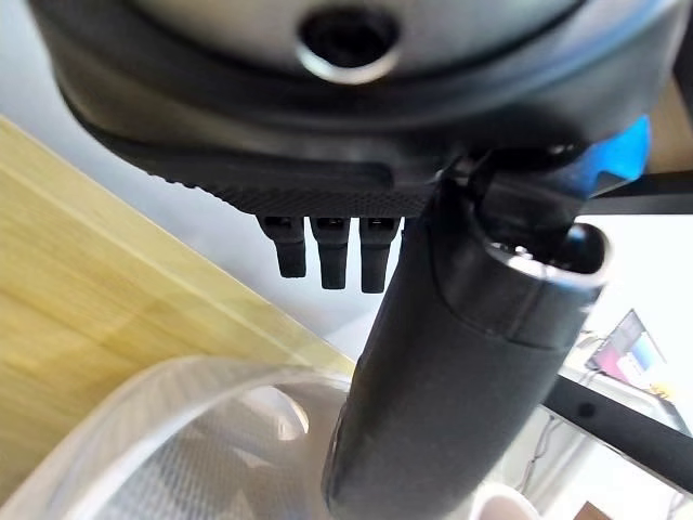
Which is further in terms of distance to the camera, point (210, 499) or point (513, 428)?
point (210, 499)

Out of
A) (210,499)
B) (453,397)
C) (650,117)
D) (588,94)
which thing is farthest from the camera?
(650,117)

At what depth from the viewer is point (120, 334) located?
0.16 metres

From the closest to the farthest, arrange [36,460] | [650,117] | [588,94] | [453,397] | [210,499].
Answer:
[588,94] → [453,397] → [36,460] → [210,499] → [650,117]

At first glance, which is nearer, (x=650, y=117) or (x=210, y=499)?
(x=210, y=499)

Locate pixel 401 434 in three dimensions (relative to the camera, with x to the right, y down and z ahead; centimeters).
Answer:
(0.8, 3.6, 7.3)

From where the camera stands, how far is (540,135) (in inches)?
1.86

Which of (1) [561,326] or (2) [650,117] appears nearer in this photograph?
(1) [561,326]

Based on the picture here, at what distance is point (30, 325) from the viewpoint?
0.14 m

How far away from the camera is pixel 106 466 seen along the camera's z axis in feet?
0.32

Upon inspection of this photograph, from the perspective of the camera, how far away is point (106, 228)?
0.16m

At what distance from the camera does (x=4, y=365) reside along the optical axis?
0.13 metres

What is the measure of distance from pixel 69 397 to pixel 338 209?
5.53 inches

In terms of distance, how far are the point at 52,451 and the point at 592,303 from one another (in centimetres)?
17.3

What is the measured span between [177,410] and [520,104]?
0.14 metres

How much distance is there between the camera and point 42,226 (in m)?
0.15

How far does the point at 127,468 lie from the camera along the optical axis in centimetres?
9.9

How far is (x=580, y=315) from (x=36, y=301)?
7.70 inches

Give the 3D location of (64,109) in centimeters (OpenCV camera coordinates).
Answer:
(-16.2, -8.9, 17.7)

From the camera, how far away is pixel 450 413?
0.220 feet

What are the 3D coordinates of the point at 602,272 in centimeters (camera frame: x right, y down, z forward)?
(3.7, 0.0, 5.2)

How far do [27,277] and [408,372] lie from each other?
17.3 cm

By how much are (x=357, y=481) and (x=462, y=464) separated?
0.03 meters
